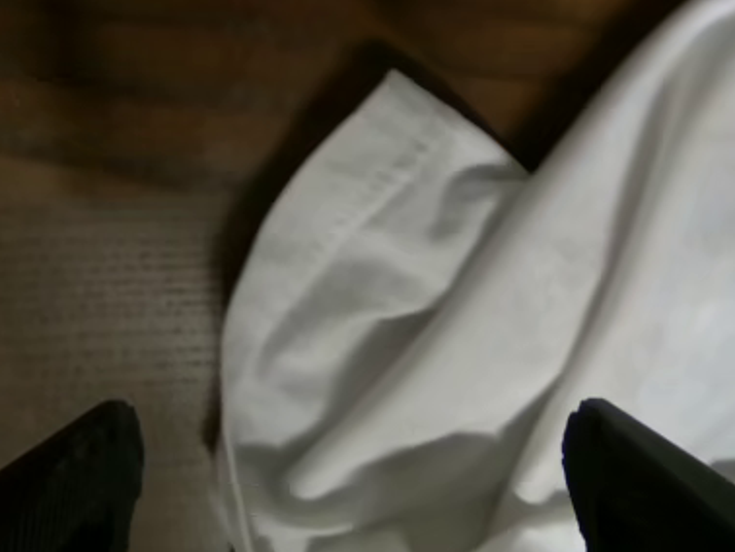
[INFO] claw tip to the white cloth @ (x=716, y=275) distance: 12.0 cm
